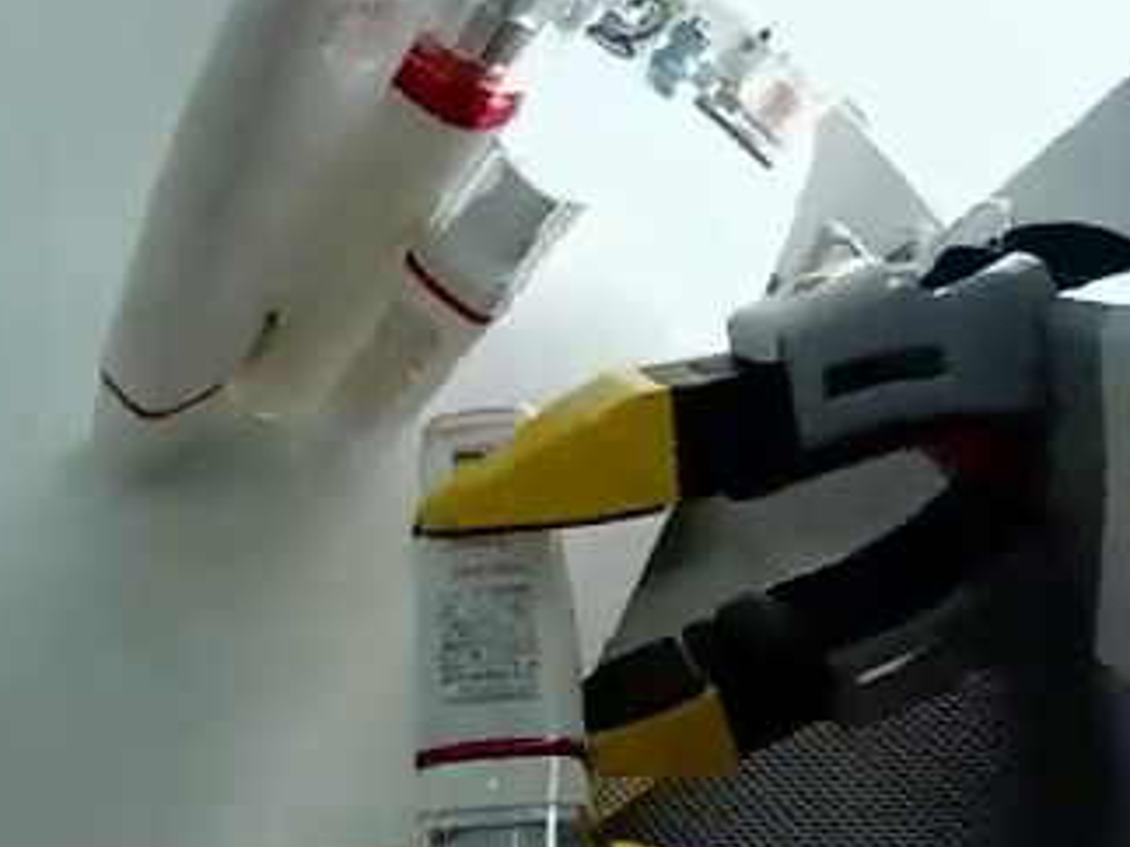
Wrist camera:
Give your best guess for how wide the smaller white bottle at (463, 274) is. Say it as you would aloud.
One inch.
